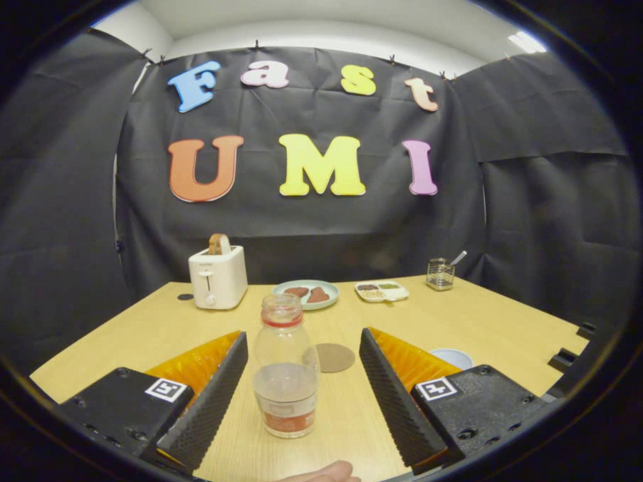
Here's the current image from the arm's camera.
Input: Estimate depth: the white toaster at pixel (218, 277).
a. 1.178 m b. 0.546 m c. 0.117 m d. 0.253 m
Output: b
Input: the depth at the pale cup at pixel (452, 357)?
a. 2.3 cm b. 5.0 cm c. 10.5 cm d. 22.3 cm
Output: d
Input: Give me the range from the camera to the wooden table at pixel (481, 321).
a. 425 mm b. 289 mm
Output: a
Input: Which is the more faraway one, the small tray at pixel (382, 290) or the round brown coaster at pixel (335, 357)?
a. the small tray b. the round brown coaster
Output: a
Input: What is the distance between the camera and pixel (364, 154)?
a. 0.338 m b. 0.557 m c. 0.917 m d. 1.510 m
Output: c
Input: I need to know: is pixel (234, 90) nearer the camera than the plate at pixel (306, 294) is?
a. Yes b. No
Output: b
